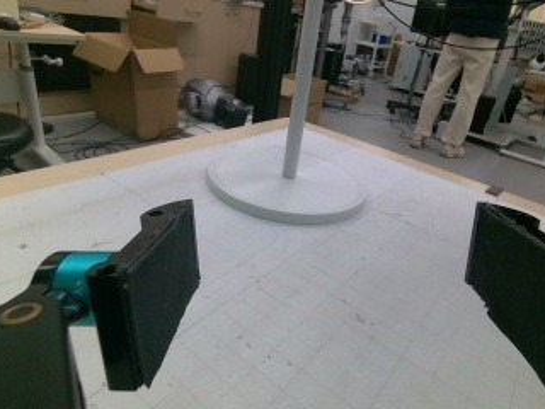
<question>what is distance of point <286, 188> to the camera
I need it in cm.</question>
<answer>~45.5 cm</answer>
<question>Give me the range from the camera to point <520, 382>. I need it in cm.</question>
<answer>~25.1 cm</answer>
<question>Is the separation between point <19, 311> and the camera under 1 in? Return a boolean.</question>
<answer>False</answer>
